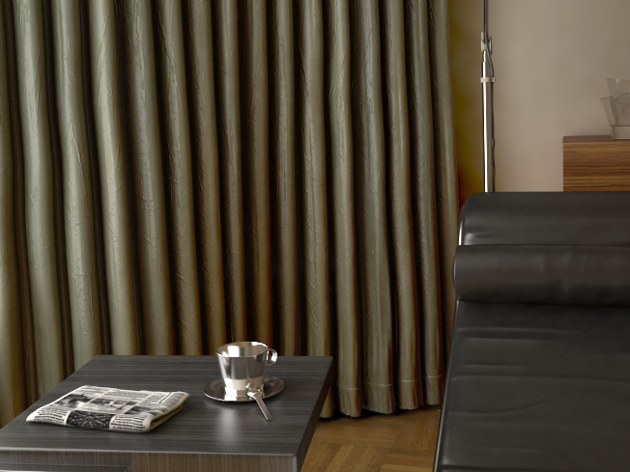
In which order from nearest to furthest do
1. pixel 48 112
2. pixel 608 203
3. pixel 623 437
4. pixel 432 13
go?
pixel 623 437, pixel 608 203, pixel 48 112, pixel 432 13

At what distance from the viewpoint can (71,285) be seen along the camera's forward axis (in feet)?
7.62

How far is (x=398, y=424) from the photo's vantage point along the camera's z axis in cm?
280

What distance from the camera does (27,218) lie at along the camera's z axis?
227cm

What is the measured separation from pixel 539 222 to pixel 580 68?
1.10m

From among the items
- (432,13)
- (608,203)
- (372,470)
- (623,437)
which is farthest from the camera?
(432,13)

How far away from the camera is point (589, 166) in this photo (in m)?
2.54

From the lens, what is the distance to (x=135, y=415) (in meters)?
1.43

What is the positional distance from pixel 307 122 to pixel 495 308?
3.16 ft

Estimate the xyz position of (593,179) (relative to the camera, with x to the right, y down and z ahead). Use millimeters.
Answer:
(834, -171, 2547)

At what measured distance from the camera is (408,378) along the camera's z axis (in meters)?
2.86

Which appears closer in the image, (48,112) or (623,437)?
(623,437)

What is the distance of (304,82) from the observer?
2.65 metres

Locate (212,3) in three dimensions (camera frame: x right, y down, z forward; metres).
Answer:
(-0.30, -0.69, 2.48)

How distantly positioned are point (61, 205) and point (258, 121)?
0.63 m

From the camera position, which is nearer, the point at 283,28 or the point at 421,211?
the point at 283,28

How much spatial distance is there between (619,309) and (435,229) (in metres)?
0.98

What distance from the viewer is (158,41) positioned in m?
2.38

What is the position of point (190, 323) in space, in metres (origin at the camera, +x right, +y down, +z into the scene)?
(-0.36, 0.25, 2.48)

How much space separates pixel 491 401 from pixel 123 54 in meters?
1.35

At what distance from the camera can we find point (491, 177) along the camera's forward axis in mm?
2368

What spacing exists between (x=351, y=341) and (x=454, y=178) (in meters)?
0.64

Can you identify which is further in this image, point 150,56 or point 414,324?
point 414,324
